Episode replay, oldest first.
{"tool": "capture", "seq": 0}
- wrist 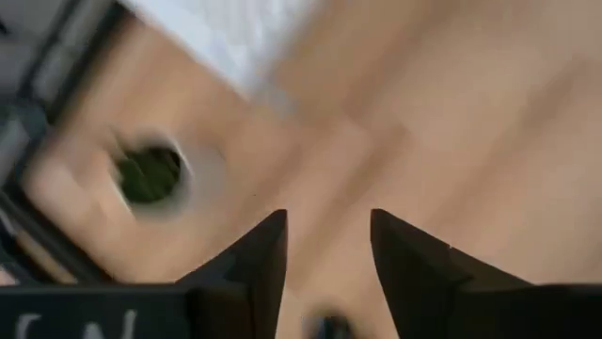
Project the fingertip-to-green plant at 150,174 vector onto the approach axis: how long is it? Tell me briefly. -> Approximately 5.9 in.
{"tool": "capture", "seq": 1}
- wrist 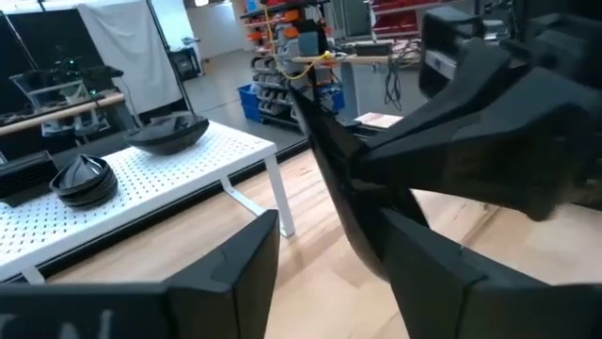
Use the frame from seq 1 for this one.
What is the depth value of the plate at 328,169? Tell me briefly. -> That's 4.5 in.
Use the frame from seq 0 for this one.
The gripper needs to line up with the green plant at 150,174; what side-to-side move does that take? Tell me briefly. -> I'd say 5.6 in left.
